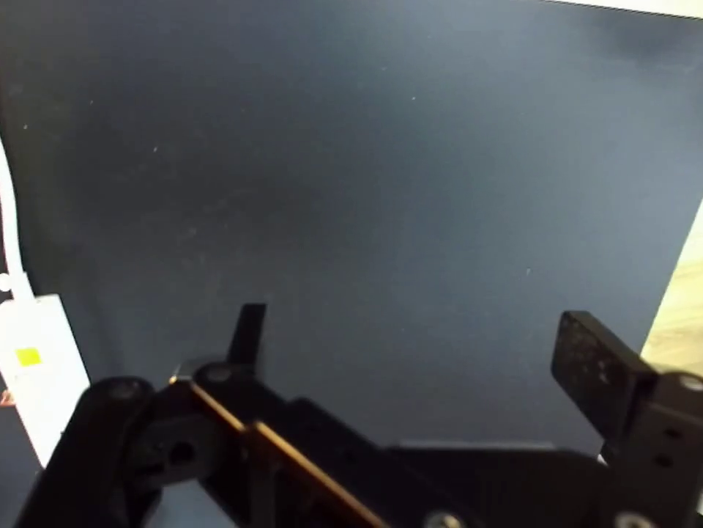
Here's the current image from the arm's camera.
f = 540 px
### Camera distance of the small yellow square at (29, 357)?
~435mm.

### Camera distance of the white adapter at (44, 381)?
~447mm.

### Camera distance of the dark tabletop at (318, 182)?
~440mm.

### Camera distance of the spot at pixel (283, 471)?
~91mm.

### Camera distance of the spot at pixel (593, 136)?
~451mm.

### Camera distance of the spot at pixel (253, 81)?
~403mm.

